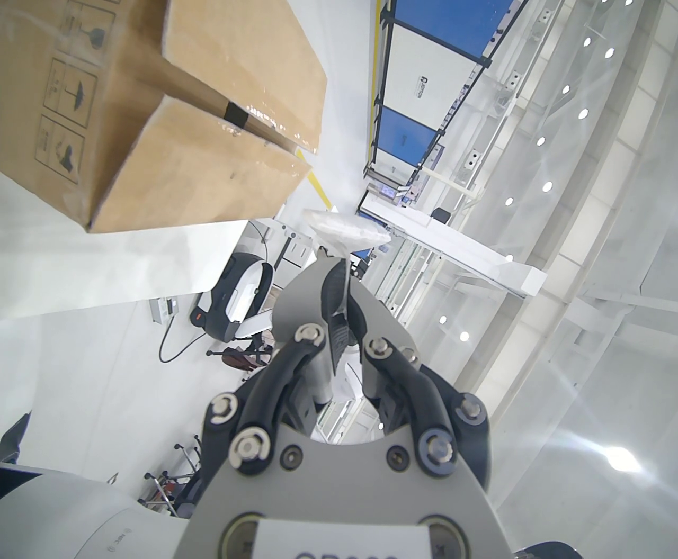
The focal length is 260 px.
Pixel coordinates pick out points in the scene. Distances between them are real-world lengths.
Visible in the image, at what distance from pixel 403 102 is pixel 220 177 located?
13.200 feet

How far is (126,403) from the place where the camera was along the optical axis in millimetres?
1697

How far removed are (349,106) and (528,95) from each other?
5651 mm

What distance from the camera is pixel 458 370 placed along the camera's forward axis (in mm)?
6432

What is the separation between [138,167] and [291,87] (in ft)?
0.666

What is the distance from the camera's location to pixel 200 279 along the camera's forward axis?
0.635m

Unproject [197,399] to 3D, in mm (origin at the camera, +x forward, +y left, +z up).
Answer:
(2981, 1803, -1459)

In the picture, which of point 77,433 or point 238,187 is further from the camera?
point 77,433

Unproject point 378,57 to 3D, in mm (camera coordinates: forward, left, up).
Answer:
(2860, -381, 2611)

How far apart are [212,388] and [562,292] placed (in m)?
6.839

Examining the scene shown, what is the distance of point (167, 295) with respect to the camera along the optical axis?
544mm

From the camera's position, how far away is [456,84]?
268.7 centimetres

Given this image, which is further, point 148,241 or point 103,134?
point 148,241

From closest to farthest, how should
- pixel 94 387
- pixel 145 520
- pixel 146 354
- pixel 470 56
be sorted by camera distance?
pixel 145 520 < pixel 94 387 < pixel 146 354 < pixel 470 56

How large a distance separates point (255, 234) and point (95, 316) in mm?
1362

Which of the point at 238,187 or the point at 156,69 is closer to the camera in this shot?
the point at 156,69

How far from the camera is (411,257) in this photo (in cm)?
789.0

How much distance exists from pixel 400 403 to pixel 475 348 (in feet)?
23.641

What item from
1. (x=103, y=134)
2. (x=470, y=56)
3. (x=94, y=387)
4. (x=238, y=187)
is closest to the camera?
(x=103, y=134)

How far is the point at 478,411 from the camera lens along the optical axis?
0.071 m

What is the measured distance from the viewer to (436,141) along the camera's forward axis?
12.651 feet

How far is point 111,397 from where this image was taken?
1514 mm

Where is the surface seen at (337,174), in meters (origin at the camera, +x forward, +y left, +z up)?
(3.831, 0.133, 1.603)
